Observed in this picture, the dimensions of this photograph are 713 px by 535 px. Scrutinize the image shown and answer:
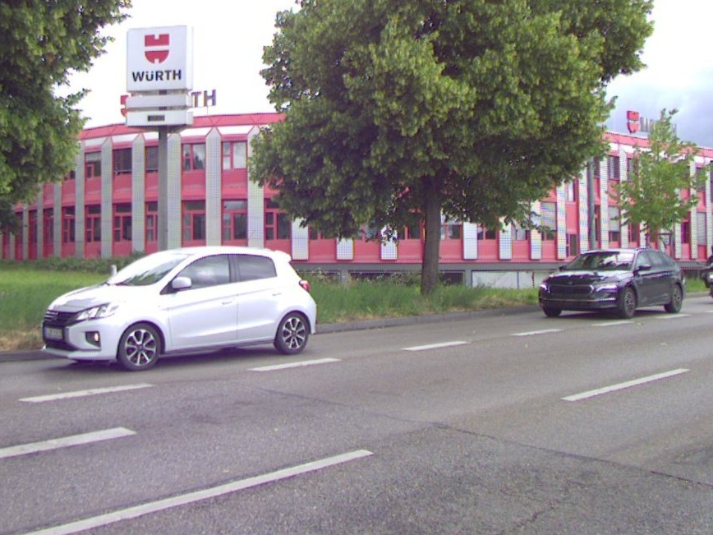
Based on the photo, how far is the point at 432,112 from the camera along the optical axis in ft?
53.9

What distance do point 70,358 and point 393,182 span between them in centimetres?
1111

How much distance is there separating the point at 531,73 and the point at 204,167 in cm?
2458

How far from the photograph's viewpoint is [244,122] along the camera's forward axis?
39641 mm

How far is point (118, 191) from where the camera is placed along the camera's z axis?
41.2 meters

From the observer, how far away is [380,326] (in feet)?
50.8

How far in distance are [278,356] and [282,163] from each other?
1074 centimetres

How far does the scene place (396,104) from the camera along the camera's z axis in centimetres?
1655

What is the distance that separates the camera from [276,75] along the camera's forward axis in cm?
2242

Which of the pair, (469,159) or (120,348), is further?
(469,159)

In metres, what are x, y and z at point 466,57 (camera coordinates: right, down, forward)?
(2.33, -4.44, 18.47)

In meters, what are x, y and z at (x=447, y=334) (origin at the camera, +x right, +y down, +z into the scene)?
(1.40, 1.02, 13.72)

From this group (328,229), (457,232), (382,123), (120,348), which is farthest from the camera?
(457,232)

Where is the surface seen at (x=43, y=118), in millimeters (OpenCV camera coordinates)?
(-4929, -2258, 12210)

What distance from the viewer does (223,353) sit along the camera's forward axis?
11050 mm

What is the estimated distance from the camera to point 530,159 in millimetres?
23832

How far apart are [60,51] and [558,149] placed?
15.2m

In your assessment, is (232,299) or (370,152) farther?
(370,152)

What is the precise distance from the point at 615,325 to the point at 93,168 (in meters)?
33.0

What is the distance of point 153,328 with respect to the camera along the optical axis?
962cm

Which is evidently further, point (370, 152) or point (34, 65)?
point (370, 152)

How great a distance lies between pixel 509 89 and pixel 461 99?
1.13 metres

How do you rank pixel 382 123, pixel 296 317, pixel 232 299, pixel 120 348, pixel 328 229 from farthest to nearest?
pixel 328 229 → pixel 382 123 → pixel 296 317 → pixel 232 299 → pixel 120 348
